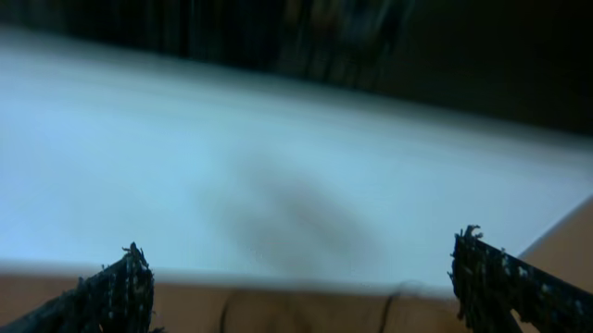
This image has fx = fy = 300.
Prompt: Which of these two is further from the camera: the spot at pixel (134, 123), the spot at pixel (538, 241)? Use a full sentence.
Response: Looking at the spot at pixel (134, 123) and the spot at pixel (538, 241), the one further back is the spot at pixel (538, 241).

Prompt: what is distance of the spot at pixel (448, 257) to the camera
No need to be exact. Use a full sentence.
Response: The spot at pixel (448, 257) lies at roughly 22 inches from the camera.

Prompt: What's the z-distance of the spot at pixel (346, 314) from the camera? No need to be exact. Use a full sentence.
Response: Judging by eye, the spot at pixel (346, 314) is 22 inches from the camera.

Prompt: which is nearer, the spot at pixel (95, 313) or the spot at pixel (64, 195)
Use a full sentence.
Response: Between the spot at pixel (95, 313) and the spot at pixel (64, 195), the lens is nearest to the spot at pixel (95, 313).

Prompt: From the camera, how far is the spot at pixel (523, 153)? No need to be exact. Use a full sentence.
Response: The picture puts the spot at pixel (523, 153) at a depth of 16 inches.

